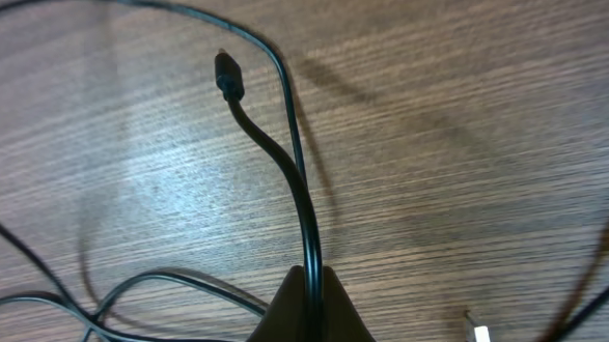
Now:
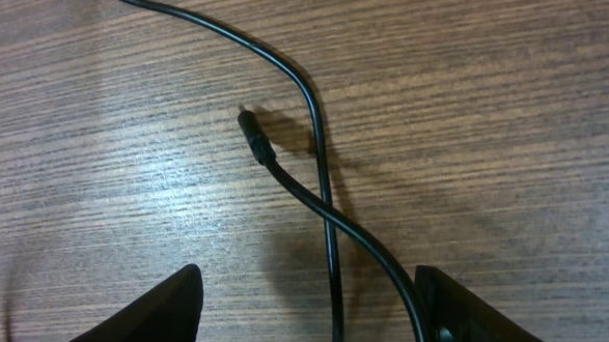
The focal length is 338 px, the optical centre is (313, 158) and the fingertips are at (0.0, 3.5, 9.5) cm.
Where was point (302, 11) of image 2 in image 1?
out of view
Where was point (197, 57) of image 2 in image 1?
[190, 42]
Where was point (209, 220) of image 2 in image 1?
[211, 166]
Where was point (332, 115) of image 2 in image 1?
[296, 75]
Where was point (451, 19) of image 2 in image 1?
out of view
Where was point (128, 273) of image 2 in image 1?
[153, 214]
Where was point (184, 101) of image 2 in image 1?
[183, 77]
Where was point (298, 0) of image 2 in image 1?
out of view
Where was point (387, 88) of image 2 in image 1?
[335, 51]
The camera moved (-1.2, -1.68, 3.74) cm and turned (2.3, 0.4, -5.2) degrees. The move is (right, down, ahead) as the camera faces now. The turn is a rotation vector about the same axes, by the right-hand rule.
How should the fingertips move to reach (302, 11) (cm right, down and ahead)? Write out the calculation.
In image 1: out of view, so can't triangulate
Depth ≈ 11.8 cm
Right of the camera = (x − centre x) × depth / focal length = (302 − 313) × 11.8 / 338 = -0.4 cm
Down from the camera = (y − centre y) × depth / focal length = (11 − 158) × 11.8 / 338 = -5.1 cm
Offset = (right, down, depth) − fingertips = (-0.4, -5.1, 11.8) − (0.0, 3.5, 9.5) = (-0.4, -8.6, 2.3) cm
Would closing now pinch that exact spot? no
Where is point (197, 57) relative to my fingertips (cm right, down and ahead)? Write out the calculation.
In image 1: (190, 42)
Lens distortion: small
Without the rotation = (190, 42) rotated by (-2.3, -0.4, 5.2) degrees = (199, 46)
Shift in y = 46 − 57 = -11 px
Pixels from centre = 46 − 158 = -112 px
Depth = (focal length × move down − pixels from centre × move ahead) / shift = (338 × (-1.68) − (-112) × 3.74) / (-11) = (-567.84 − (-418.88)) / (-11) = -148.96 / (-11) = 13.5 cm
Right of the camera = (x − centre x) × depth / focal length = (197 − 313) × 13.5 / 338 = -4.6 cm
Down from the camera = (y − centre y) × depth / focal length = (57 − 158) × 13.5 / 338 = -4.0 cm
Offset = (right, down, depth) − fingertips = (-4.6, -4.0, 13.5) − (0.0, 3.5, 9.5) = (-4.6, -7.5, 4.0) cm
Would closing now pinch that exact spot? no
